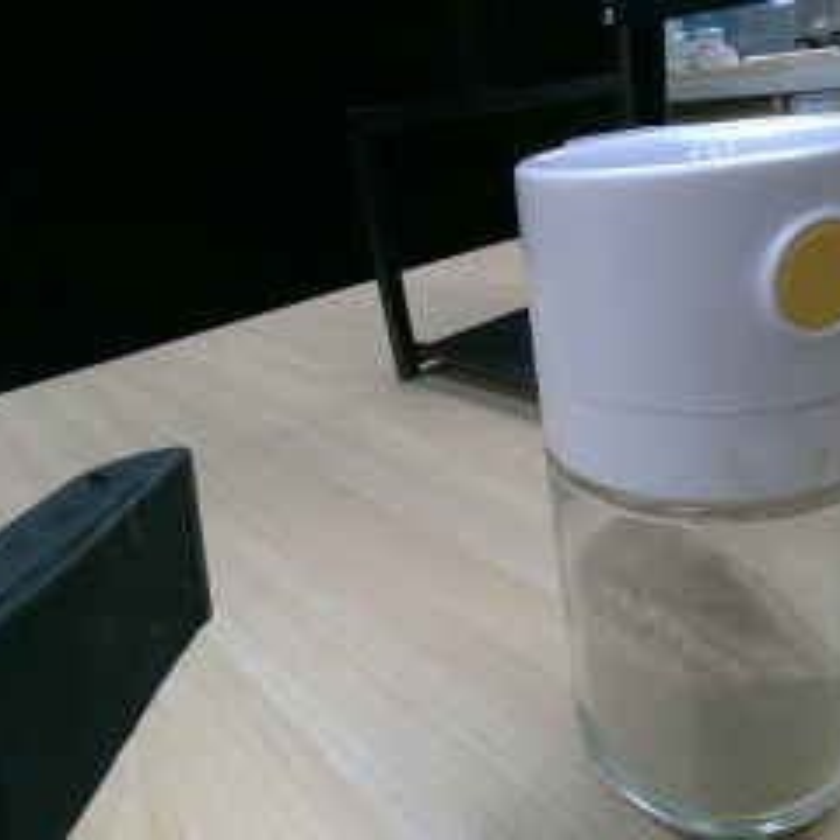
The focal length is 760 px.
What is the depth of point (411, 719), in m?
0.192
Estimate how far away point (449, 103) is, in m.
0.397
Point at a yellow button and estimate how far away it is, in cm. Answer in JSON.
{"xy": [824, 285], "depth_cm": 10.2}
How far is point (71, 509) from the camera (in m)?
0.075
